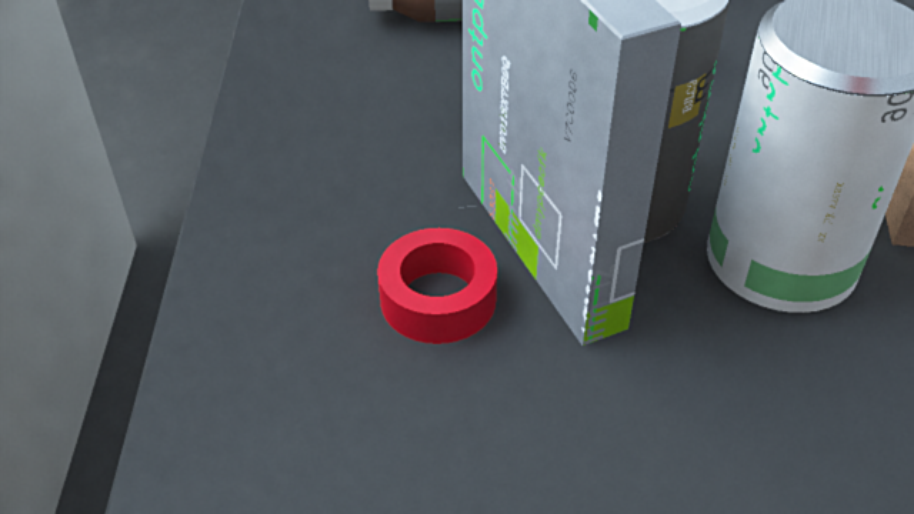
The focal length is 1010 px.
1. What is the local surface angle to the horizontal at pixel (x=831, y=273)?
90°
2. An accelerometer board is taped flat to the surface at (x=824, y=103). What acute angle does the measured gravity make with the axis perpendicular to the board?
90°
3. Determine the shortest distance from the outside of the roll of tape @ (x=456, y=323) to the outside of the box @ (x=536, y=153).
1.9 cm
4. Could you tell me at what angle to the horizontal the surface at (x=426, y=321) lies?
90°
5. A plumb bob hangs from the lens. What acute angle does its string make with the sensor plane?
45°
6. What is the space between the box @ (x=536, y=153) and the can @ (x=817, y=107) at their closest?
4.9 cm
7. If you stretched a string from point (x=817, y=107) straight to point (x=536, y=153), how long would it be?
10.7 cm
